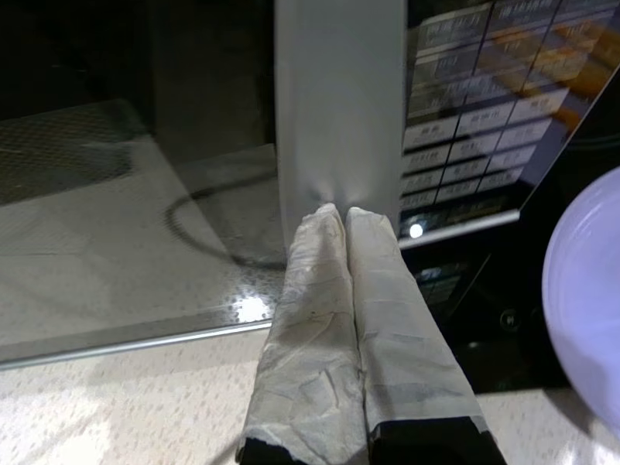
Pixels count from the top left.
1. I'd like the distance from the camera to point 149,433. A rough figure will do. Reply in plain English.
From the viewpoint of this photo, point 149,433 is 31 centimetres away.
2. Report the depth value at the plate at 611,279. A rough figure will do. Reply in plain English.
Along the camera's viewing axis, the plate at 611,279 is 31 centimetres out.
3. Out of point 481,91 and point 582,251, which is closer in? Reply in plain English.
Measured from the camera, the closer of point 481,91 and point 582,251 is point 481,91.
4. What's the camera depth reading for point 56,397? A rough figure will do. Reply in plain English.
From where the picture was taken, point 56,397 is about 33 centimetres away.
